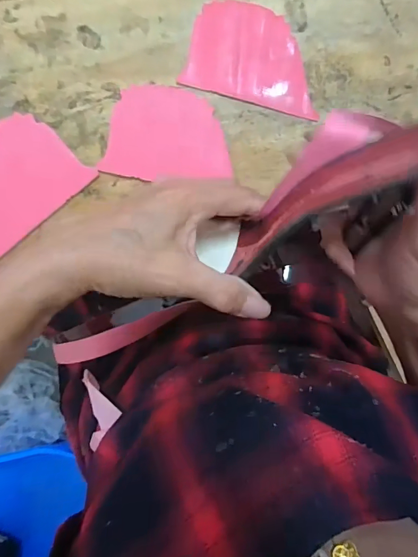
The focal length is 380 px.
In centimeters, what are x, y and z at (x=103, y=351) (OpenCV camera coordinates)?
(-11.7, 8.6, 47.9)

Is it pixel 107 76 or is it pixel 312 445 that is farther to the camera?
pixel 107 76

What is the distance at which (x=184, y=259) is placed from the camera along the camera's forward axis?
22.5 cm

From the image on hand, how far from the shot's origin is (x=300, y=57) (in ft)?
1.164

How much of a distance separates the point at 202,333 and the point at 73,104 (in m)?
0.258

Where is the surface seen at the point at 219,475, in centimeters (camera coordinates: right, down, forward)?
(0.8, 10.3, 20.3)

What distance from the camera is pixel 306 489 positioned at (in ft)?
0.647

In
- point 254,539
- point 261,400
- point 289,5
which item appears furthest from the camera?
point 289,5

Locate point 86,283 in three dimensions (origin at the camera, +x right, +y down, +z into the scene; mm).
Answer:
(-65, 2, 226)

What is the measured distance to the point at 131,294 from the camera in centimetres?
23.1

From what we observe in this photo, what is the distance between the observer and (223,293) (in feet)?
0.731

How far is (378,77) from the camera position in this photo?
354mm

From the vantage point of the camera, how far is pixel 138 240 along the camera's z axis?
22.1 centimetres

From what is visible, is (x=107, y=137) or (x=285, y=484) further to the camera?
(x=107, y=137)

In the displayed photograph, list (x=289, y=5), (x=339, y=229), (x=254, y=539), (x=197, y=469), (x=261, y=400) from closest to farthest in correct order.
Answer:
(x=254, y=539), (x=197, y=469), (x=261, y=400), (x=339, y=229), (x=289, y=5)

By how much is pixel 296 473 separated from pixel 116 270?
148mm

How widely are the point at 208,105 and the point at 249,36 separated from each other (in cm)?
7.7

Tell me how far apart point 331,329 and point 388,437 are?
0.232 metres

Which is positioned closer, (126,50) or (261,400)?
(261,400)

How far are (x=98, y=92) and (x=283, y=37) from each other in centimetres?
18.2

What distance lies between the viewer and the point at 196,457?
0.213 m

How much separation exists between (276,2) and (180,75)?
0.116 m

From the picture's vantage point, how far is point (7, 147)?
36.9 cm
